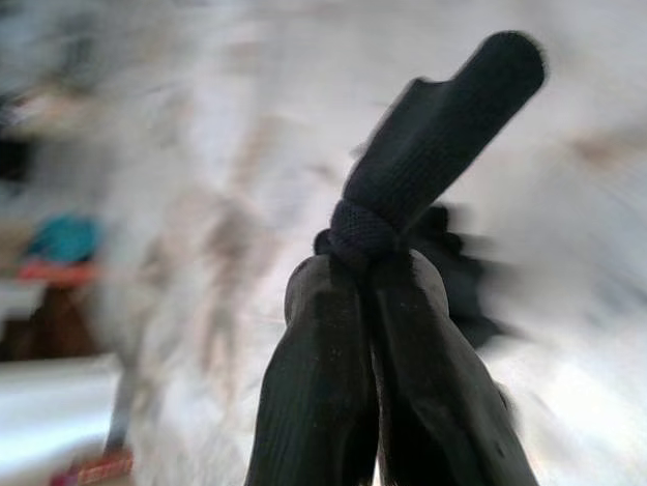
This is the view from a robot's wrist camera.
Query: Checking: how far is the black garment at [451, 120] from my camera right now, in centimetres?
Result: 7.6 cm.
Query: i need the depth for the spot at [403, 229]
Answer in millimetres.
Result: The spot at [403, 229] sits about 86 mm away.
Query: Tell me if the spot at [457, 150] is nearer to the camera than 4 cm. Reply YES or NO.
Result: NO.
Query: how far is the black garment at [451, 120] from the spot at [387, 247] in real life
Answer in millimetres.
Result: ~27 mm
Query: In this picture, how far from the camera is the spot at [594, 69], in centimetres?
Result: Depth: 82.3 cm.
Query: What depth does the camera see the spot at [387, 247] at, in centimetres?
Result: I'd say 8.3 cm.
